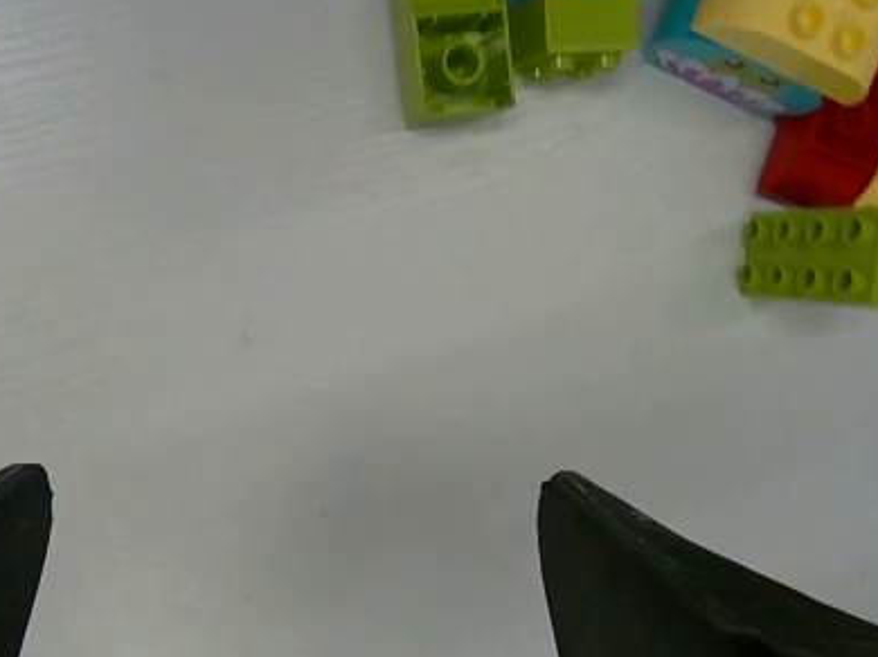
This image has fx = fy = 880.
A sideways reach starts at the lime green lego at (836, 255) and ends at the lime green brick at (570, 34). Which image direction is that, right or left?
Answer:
left
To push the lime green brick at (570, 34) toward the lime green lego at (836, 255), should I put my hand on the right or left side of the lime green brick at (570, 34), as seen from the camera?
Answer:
left
